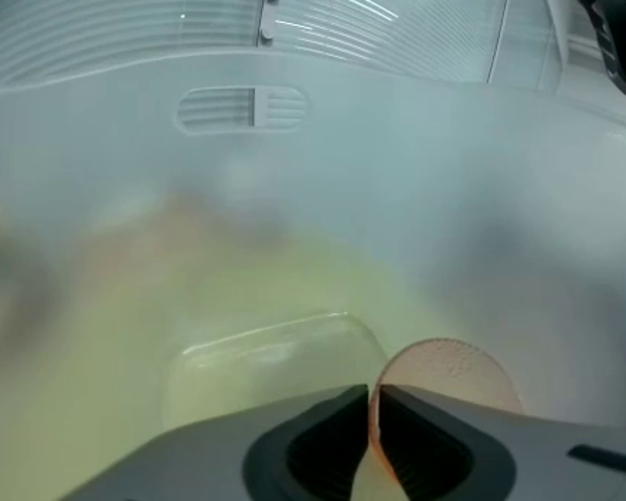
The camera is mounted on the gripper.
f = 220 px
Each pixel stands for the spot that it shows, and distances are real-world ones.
Prompt: what is distance between the point at (404, 93) and the point at (381, 89)
Response: Roughly 10.0 cm

Prompt: Order the point at (381, 89) and the point at (198, 181) by distance to the camera: which is closest?
Response: The point at (198, 181)

Prompt: Find the depth of the point at (335, 120).
Response: Roughly 54.9 cm

Prompt: So how far away from us is the point at (249, 175) in this picture?
Response: Roughly 51.4 cm

Prompt: distance from the point at (248, 235) to the point at (239, 192)?
Response: Roughly 10.1 cm

Prompt: Tell me if the point at (248, 235) is beyond 20 cm from the camera.
Response: Yes

